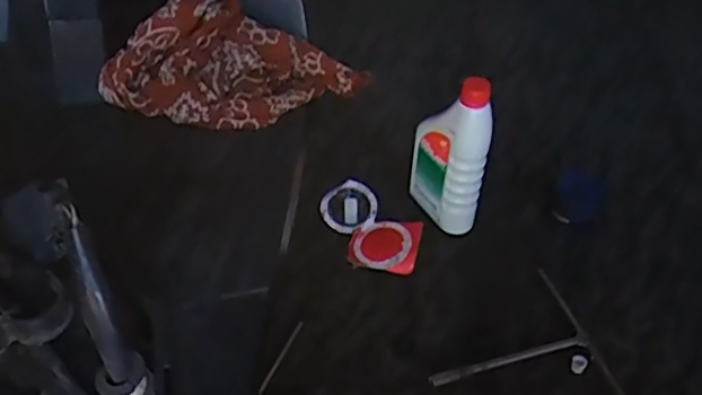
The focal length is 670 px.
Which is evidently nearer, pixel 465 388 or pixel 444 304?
pixel 465 388

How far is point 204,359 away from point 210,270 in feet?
0.213

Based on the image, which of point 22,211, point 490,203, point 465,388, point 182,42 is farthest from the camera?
point 490,203

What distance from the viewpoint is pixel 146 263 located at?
1.081 feet

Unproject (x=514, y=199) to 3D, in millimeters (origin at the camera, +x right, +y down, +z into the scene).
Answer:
(194, 2, 791)

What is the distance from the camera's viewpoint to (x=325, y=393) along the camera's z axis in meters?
0.637

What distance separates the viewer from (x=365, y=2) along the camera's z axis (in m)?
1.121

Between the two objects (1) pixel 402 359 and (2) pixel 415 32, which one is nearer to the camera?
(1) pixel 402 359

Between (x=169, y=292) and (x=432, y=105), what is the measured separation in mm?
793

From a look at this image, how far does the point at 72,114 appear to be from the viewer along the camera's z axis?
19.12 inches

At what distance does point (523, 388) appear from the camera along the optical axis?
63.9 cm

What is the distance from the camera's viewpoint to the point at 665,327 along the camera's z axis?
699 mm

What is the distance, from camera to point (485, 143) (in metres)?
0.708

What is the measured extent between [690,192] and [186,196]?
0.663 meters

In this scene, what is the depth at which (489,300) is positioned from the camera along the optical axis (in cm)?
71.4

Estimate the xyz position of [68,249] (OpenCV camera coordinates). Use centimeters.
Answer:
(-8.8, 1.6, 20.8)

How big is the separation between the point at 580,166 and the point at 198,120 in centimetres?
52.7

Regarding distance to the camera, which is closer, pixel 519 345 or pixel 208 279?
pixel 208 279

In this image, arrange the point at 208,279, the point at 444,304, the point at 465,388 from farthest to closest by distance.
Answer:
the point at 444,304 > the point at 465,388 > the point at 208,279

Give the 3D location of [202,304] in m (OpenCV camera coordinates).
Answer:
(-0.068, 0.049, 0.304)

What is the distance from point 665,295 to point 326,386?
15.05 inches

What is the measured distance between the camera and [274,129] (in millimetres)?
485

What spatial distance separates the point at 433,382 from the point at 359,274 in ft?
0.504
